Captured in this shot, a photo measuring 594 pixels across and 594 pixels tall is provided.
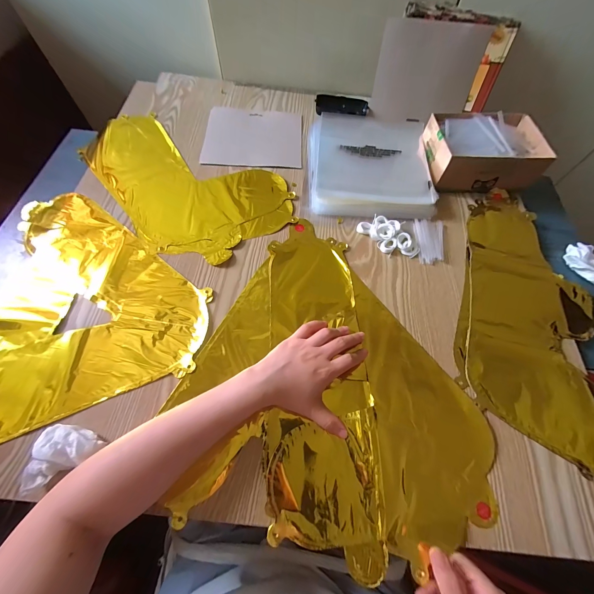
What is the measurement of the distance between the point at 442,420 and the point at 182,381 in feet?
1.075

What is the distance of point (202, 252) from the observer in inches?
17.07

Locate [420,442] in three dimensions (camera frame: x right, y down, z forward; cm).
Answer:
(14.7, 17.4, 32.7)

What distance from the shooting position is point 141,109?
60.1 centimetres

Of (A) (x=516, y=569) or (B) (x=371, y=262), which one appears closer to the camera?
(B) (x=371, y=262)

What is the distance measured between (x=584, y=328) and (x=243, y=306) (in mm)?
511

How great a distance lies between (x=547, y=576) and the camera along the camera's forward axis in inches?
18.84

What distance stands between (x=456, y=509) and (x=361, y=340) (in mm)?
204

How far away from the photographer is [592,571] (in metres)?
0.469

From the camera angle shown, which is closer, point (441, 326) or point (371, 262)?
point (441, 326)

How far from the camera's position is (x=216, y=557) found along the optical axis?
39.0cm

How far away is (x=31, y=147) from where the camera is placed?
0.759 meters

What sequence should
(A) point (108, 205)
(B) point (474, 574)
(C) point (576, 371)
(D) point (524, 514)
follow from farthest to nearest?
(A) point (108, 205)
(C) point (576, 371)
(D) point (524, 514)
(B) point (474, 574)

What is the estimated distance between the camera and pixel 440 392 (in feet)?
1.151

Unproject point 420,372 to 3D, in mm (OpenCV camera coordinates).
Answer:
(163, 101, 362)

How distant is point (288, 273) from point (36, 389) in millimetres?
353

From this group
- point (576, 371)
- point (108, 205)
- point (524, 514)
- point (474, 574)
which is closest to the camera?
point (474, 574)

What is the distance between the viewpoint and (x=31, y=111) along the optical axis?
74.4 cm

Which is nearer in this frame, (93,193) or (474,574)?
(474,574)

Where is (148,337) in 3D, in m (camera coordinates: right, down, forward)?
(-0.202, 0.055, 0.371)

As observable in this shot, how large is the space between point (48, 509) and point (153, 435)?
9.2 centimetres

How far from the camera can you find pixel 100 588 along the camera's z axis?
0.673 metres

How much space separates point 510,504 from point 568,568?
1.251 ft
